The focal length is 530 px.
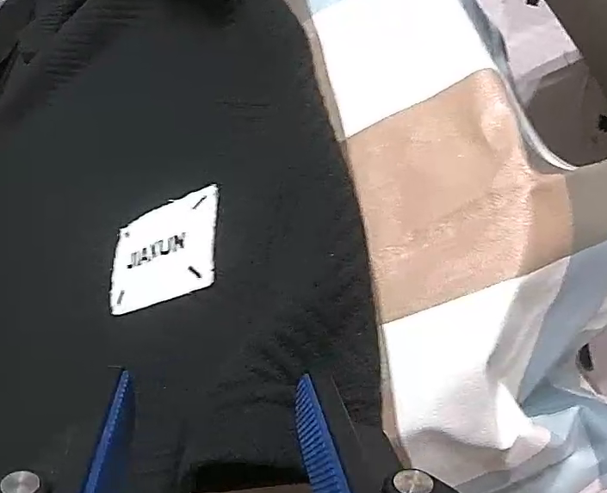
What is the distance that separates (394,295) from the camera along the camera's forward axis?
0.470ft

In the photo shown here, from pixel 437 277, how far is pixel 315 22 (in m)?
0.12

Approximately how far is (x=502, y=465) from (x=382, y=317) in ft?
0.20

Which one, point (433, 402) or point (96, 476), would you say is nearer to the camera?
point (96, 476)

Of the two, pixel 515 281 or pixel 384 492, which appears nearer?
pixel 384 492

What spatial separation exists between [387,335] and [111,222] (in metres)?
0.14

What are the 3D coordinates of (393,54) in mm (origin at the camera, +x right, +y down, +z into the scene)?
(33, -65, 172)

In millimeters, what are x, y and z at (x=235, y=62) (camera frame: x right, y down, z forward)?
(-26, -77, 211)

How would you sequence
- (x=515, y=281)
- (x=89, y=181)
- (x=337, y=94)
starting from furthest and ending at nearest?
1. (x=89, y=181)
2. (x=337, y=94)
3. (x=515, y=281)

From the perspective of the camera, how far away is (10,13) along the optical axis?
1.649 feet

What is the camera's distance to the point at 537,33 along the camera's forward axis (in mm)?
652

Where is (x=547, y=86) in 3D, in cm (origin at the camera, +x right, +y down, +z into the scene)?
(32.5, -20.5, 62.0)

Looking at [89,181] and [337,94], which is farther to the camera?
[89,181]

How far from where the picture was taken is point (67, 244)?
239 millimetres

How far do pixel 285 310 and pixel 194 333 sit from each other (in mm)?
39

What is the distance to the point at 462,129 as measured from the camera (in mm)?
148

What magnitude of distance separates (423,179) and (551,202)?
3.8 cm

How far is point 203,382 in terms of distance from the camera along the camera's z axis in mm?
160

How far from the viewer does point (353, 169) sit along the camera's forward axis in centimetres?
16.6

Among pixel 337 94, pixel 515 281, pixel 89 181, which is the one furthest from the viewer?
pixel 89 181

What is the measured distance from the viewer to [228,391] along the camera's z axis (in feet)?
0.50

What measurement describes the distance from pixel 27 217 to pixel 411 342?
234 mm

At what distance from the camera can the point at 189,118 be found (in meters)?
0.22
